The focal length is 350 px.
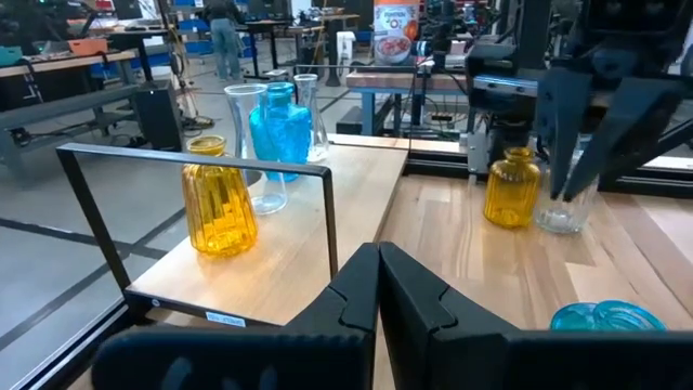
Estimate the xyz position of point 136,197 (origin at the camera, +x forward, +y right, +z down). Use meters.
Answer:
(2.470, -1.503, -0.004)

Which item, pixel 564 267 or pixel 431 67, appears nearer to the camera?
pixel 564 267

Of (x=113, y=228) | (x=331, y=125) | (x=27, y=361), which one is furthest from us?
(x=331, y=125)

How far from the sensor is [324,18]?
5.086 meters

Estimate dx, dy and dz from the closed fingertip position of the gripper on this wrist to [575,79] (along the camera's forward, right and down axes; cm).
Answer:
(10.9, 13.3, -9.4)

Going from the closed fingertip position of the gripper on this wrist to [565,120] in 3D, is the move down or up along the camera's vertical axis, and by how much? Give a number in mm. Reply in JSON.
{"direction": "up", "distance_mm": 67}

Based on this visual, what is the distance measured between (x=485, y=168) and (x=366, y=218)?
0.898 ft

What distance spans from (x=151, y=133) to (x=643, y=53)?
12.251 ft

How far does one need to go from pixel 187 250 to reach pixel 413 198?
0.325 meters

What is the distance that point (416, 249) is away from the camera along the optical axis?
42.9 cm

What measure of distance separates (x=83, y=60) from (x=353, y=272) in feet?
12.836

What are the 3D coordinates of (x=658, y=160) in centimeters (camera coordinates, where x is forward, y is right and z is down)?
(58.8, 52.6, -6.3)

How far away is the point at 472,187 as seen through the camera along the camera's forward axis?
0.568m

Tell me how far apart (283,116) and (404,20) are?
1.374 meters

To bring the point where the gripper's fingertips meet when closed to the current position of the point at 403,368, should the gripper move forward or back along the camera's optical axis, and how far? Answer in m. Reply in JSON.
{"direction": "back", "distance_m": 0.034}

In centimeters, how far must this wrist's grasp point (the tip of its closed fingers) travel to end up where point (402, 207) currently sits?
41.5

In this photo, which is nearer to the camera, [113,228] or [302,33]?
[113,228]

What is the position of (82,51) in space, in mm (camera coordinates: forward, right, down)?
(3195, -2453, -1353)

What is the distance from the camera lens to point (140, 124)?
10.647ft

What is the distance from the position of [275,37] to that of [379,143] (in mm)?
5316

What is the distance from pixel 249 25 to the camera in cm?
507.9

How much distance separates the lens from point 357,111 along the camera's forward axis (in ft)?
8.344

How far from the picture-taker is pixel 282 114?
1.496ft

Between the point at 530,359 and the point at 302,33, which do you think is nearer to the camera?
the point at 530,359

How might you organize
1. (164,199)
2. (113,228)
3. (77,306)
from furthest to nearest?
(164,199)
(113,228)
(77,306)

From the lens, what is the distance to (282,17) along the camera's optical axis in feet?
17.081

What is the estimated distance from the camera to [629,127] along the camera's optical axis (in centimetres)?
20.3
